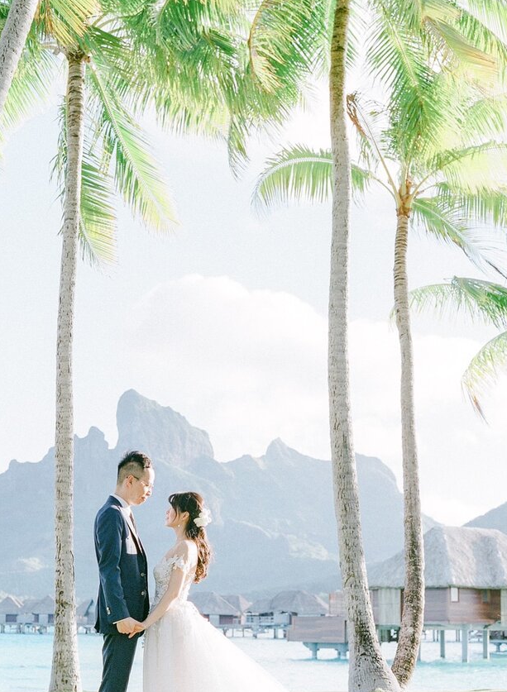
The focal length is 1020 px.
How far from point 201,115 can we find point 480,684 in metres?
30.3

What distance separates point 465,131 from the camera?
1532cm

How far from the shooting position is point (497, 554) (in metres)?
44.3

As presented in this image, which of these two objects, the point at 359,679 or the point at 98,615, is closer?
the point at 98,615

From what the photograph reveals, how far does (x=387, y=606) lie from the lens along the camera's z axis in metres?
43.1

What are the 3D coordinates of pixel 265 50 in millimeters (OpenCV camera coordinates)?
(165, -3949, 13749)

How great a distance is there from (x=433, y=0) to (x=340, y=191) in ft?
9.75

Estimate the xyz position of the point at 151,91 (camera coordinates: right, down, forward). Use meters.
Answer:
(-1.44, -3.61, 14.59)

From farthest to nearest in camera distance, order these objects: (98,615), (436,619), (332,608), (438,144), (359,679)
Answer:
(332,608)
(436,619)
(438,144)
(359,679)
(98,615)

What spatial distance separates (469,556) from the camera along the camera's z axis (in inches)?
1722

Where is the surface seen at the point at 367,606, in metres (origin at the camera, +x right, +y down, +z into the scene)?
(1.42, 3.25, 12.72)

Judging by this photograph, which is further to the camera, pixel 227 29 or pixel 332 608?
pixel 332 608

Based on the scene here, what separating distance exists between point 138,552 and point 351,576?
6.88m

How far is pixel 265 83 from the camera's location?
13.5 meters

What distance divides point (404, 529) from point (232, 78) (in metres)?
6.86

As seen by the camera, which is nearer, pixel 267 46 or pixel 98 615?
pixel 98 615

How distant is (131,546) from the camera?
243 inches

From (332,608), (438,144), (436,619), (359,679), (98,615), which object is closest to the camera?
(98,615)

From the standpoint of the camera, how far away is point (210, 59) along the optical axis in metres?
13.7

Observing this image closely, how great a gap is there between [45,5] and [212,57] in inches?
120

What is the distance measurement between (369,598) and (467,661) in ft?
126

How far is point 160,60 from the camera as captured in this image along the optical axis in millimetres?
13662

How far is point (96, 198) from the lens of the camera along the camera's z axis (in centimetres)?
1673
